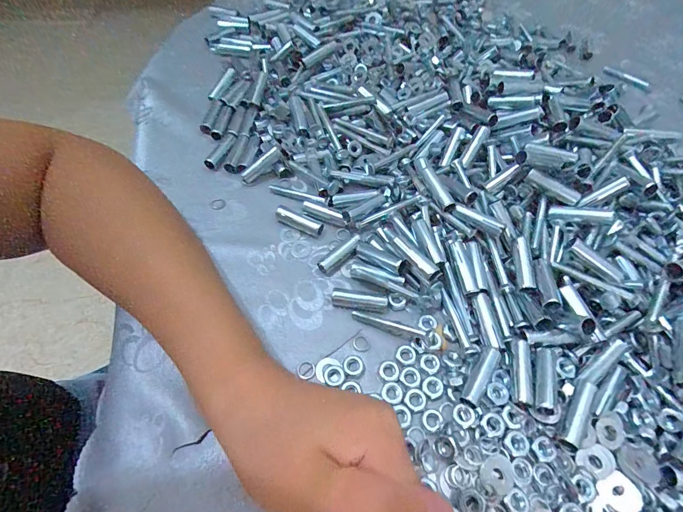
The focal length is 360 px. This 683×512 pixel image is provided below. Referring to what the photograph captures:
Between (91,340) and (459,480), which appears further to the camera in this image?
(91,340)

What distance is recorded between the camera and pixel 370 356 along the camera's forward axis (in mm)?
238

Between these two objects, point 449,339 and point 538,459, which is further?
point 449,339

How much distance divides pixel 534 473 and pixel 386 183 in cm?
22.2

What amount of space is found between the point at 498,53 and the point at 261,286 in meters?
0.345

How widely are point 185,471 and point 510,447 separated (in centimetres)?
18.1

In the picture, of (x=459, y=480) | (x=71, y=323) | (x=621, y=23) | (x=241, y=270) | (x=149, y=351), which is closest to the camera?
(x=459, y=480)

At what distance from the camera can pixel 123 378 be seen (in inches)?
8.95

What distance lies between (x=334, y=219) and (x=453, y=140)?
0.130m

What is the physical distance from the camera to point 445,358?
233 mm

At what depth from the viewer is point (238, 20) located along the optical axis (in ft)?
1.428

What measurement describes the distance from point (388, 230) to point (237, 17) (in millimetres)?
350

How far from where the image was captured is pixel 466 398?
0.697 feet

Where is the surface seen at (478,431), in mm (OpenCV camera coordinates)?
(80, 102, 213)

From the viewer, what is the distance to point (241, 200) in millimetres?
309

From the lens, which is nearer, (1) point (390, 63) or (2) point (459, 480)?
(2) point (459, 480)

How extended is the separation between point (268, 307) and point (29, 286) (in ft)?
3.715

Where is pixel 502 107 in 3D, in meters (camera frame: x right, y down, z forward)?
(0.149, -0.137, 0.335)

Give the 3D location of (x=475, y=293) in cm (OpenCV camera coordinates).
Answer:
(9.1, 2.5, 24.6)

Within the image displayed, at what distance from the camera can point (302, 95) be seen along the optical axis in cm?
34.9

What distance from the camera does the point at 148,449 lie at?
205 mm

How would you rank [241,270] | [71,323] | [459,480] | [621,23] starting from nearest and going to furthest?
1. [459,480]
2. [241,270]
3. [621,23]
4. [71,323]

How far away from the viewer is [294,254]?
0.922 feet
